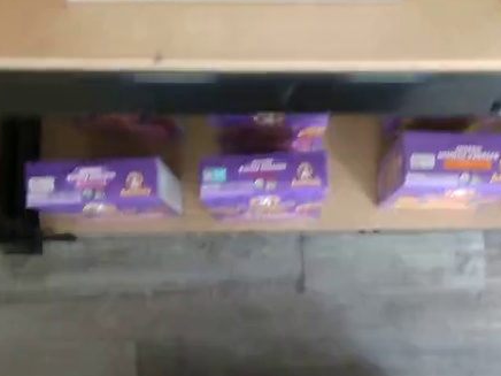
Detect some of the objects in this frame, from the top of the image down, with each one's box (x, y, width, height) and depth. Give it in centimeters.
1. purple snack box: [209, 113, 121, 41], 83.5 cm
2. purple snack box: [199, 152, 128, 69], 73.6 cm
3. purple snack box: [25, 158, 158, 57], 73.2 cm

